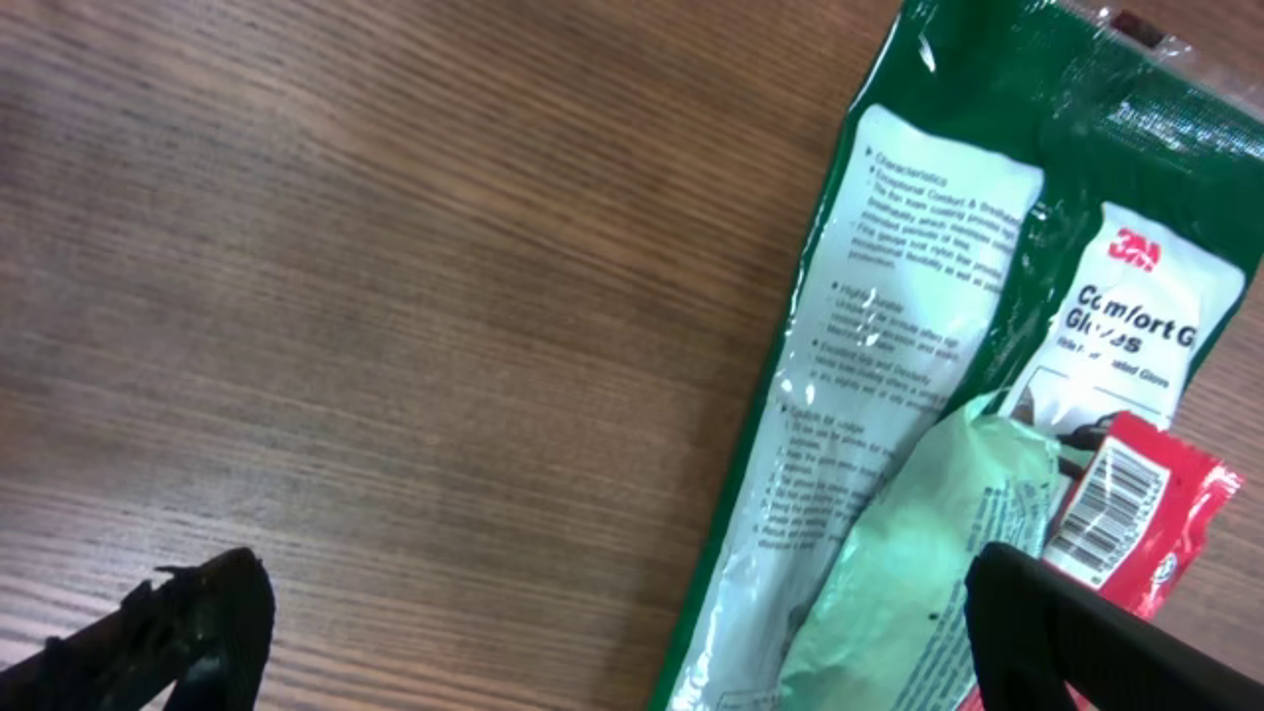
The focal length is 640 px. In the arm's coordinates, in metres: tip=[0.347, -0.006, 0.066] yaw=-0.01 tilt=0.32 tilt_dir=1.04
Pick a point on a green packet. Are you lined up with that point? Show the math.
Green packet: pixel (1029, 263)
Where the gripper would land: (582, 430)
Error right in the image ≈ 0.117 m
Error up in the image ≈ 0.045 m
Image right, in the arm's axes = (cos(yaw), sin(yaw)) = (cos(-0.01), sin(-0.01)) = (1.000, -0.010)
Image up, in the arm's axes = (-sin(yaw), cos(yaw)) = (0.010, 1.000)
Move = error right × image right + error up × image up = 0.117 × (1.000, -0.010) + 0.045 × (0.010, 1.000) = (0.117, 0.044) m
New position = tip + move = (0.347, -0.006) + (0.117, 0.044) = (0.464, 0.038) m
Distance to move = √(0.117² + 0.044²) = 0.125 m
Lined up (within 0.02 m)? 0.125 ≥ 0.02, so no
